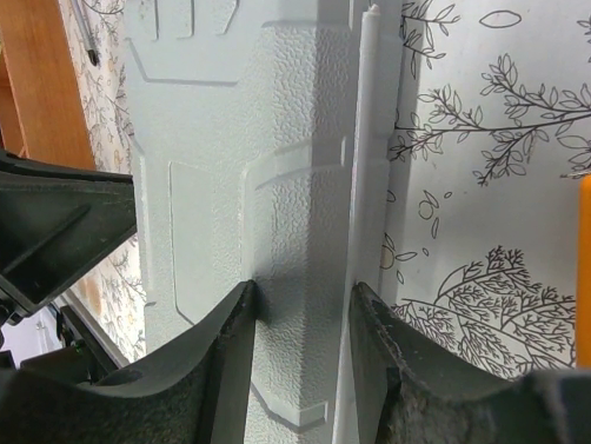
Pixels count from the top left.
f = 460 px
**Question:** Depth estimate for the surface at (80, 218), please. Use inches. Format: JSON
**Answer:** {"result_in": 8.8}

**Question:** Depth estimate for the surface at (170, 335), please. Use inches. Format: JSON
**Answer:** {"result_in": 8.2}

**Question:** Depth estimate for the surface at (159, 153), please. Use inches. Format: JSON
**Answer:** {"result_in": 7.2}

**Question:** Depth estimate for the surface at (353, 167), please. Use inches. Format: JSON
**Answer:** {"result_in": 5.2}

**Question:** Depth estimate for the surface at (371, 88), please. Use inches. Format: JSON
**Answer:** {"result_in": 5.1}

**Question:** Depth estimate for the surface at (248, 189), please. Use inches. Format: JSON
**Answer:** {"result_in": 5.5}

